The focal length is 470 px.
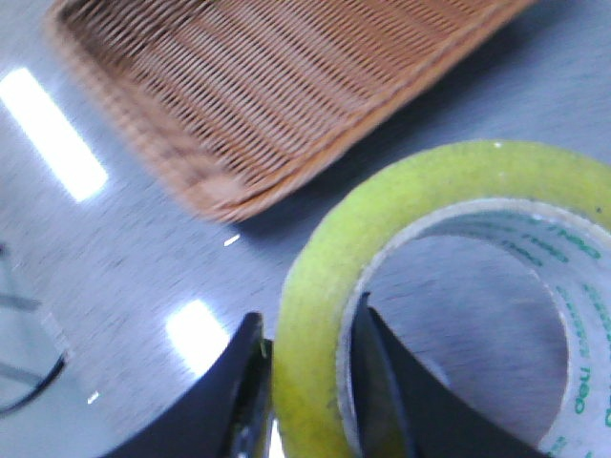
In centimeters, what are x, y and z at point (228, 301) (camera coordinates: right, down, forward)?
(-4.8, 5.4, 30.8)

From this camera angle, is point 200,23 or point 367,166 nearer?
point 367,166

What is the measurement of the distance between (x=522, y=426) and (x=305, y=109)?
247 millimetres

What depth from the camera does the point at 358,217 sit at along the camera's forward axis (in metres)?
0.117

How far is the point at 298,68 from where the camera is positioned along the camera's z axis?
0.371 meters

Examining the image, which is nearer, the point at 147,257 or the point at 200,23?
the point at 147,257

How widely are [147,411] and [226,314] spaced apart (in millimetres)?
73

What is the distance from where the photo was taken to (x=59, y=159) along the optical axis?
0.372 m

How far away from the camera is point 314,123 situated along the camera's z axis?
1.141 feet

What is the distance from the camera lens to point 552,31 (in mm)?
369

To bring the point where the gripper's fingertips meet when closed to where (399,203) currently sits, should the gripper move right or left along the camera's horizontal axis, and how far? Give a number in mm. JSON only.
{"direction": "right", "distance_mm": 21}

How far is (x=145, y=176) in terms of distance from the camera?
14.02 inches

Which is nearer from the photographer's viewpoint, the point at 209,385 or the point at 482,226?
the point at 209,385

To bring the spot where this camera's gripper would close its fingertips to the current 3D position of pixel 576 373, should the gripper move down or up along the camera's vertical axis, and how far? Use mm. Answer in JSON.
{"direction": "down", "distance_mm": 18}

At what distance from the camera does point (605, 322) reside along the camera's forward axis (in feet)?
0.449

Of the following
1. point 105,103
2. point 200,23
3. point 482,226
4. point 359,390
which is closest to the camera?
point 359,390

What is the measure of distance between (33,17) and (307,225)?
344 mm

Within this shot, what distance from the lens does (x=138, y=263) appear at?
327 millimetres

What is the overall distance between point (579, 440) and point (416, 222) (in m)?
0.082

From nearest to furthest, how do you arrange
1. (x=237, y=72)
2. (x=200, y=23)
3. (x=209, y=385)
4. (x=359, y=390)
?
(x=209, y=385)
(x=359, y=390)
(x=237, y=72)
(x=200, y=23)

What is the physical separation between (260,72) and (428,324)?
22.9cm

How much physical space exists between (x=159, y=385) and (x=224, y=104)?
0.207 metres

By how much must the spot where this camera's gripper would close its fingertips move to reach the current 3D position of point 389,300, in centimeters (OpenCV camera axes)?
(5.2, 2.0, 18.1)

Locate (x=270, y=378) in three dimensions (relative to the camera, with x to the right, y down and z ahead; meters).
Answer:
(-0.007, 0.035, 0.104)

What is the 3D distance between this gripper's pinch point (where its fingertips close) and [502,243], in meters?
0.075

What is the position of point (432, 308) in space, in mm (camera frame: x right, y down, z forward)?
(81, 56, 293)

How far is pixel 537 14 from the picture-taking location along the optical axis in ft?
1.238
